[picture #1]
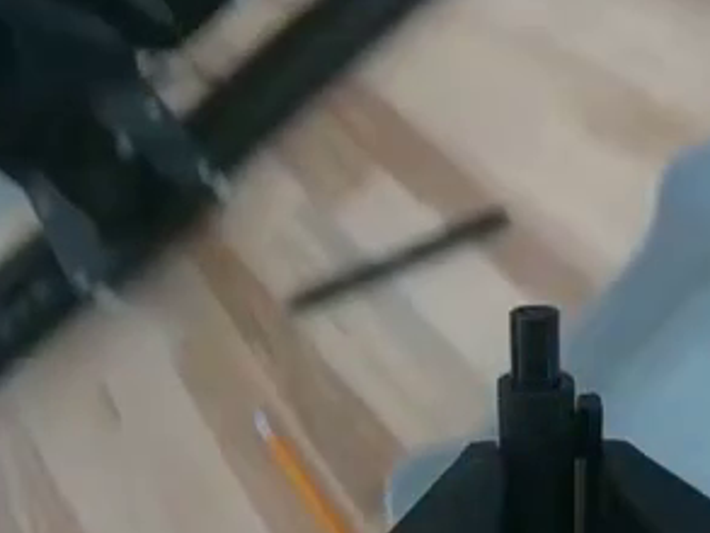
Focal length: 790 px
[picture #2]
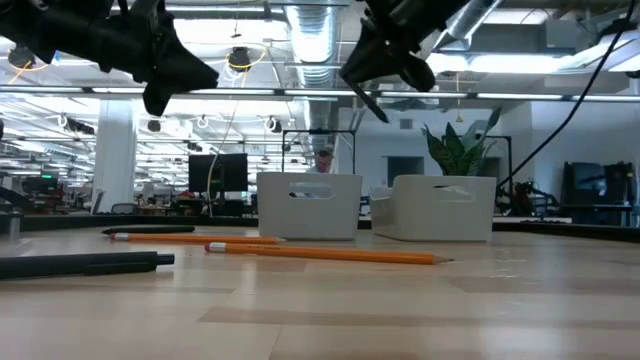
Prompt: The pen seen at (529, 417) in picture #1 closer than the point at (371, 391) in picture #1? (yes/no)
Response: yes

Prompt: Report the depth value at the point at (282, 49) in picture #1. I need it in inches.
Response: 23.9

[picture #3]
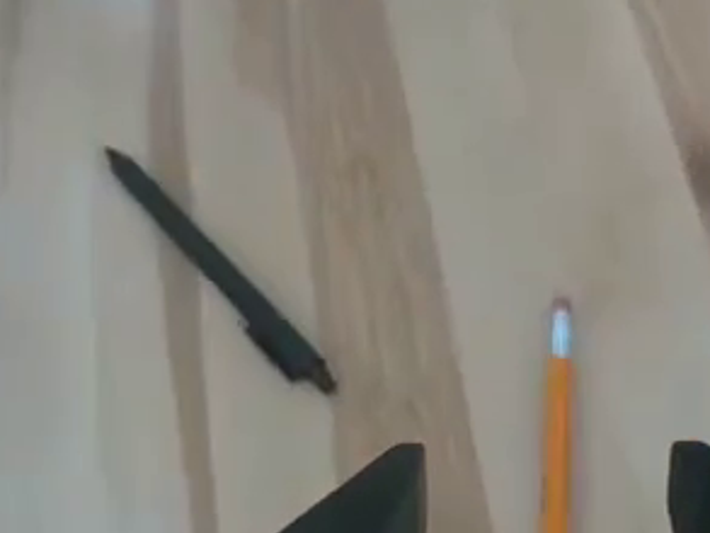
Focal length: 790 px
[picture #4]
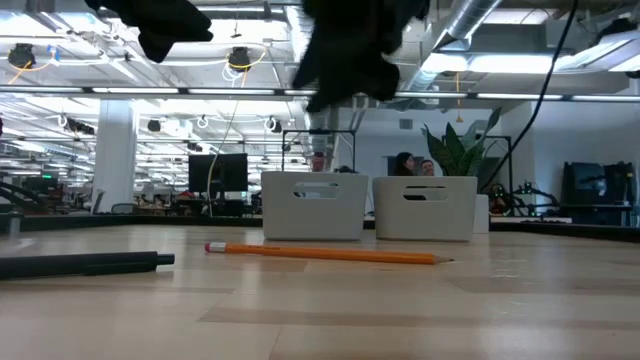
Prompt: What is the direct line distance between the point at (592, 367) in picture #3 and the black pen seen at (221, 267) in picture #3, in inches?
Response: 5.4

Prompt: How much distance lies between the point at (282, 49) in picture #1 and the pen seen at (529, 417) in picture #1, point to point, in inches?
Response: 21.5

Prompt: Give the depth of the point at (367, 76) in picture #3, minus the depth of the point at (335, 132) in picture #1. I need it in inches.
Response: -9.1

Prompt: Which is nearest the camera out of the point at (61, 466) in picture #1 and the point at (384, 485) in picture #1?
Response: point at (384, 485) in picture #1

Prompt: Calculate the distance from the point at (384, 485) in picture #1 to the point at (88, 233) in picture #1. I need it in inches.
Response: 11.7

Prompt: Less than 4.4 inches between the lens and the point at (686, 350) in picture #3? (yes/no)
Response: no

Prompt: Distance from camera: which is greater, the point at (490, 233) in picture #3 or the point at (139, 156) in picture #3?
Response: point at (139, 156) in picture #3

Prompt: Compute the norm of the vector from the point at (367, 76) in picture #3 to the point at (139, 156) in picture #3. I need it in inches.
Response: 3.8

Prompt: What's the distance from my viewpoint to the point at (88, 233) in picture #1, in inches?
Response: 22.2

